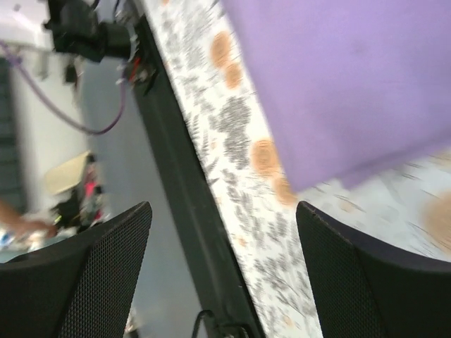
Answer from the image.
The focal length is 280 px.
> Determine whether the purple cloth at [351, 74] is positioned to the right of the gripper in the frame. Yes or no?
yes
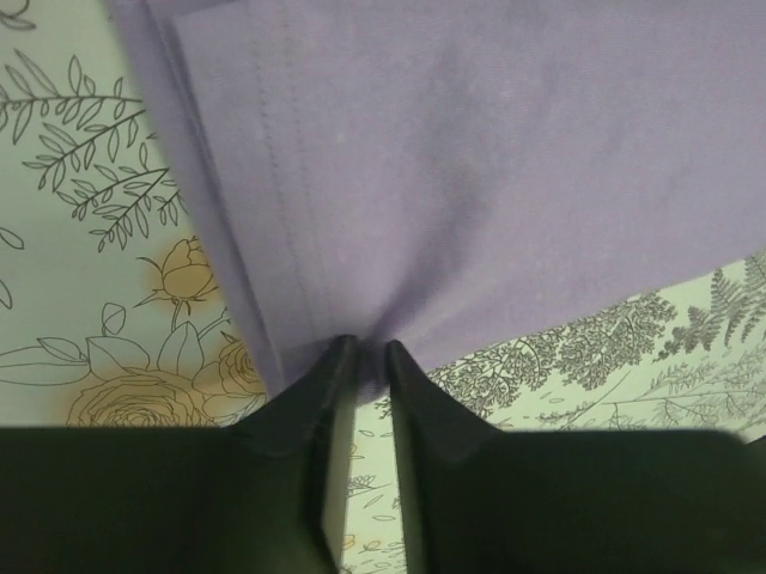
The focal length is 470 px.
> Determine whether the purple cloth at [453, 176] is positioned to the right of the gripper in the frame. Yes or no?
yes
